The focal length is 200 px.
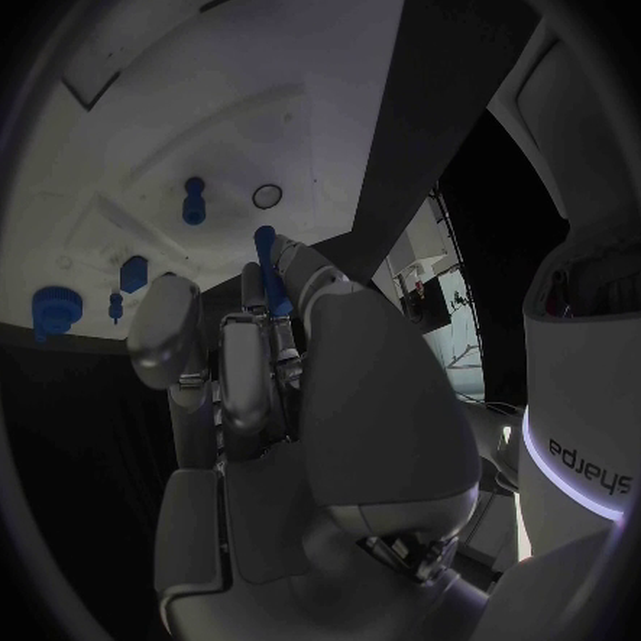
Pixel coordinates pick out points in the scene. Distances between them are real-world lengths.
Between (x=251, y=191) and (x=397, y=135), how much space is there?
4.33 inches

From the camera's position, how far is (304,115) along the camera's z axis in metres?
0.082

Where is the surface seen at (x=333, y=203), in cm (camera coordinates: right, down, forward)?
(1.2, -8.7, 16.8)

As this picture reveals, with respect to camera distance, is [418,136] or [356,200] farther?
[356,200]

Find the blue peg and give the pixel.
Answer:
(265, 259)

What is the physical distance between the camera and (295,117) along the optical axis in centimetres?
8.2

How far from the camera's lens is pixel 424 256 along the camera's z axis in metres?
1.426

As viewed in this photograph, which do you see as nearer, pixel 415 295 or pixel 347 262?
pixel 347 262

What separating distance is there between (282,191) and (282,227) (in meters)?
0.043

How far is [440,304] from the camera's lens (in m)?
1.495

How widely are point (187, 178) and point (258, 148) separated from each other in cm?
4.3

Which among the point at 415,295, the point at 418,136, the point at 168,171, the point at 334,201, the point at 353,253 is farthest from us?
the point at 415,295

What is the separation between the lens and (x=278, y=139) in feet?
0.296

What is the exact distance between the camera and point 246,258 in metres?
0.198

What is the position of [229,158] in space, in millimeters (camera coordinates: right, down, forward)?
(-51, -72, 88)

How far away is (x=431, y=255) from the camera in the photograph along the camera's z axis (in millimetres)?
1464

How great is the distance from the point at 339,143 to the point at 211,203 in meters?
0.090

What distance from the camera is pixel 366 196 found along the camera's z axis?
17.4 cm
